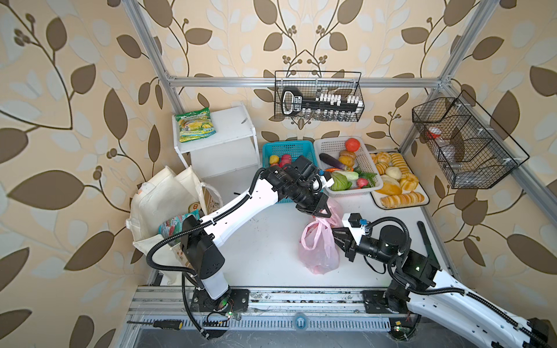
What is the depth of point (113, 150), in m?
0.674
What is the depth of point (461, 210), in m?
0.845
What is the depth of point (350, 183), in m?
1.051
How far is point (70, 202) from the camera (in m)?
0.543
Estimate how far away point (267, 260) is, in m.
0.858
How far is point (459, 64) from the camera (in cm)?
85.3
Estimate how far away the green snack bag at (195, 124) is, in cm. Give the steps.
Opposite edges: (178, 128), (212, 121)
Actual span: about 12.9 cm
Span in pixels = sqrt((212 - 178)^2 + (128 - 121)^2) = 35 px
Focal length: about 210 px
Distance = focal length * actual span / span in pixels = 210 * 12.9 / 35 = 77.4 cm
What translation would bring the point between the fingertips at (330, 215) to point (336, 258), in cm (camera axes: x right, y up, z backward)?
1.6, -13.5, 0.7
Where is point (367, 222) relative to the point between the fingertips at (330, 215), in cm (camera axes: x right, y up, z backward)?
7.2, 0.8, 12.5
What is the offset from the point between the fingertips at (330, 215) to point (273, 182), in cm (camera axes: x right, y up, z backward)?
-17.5, 11.6, 17.2
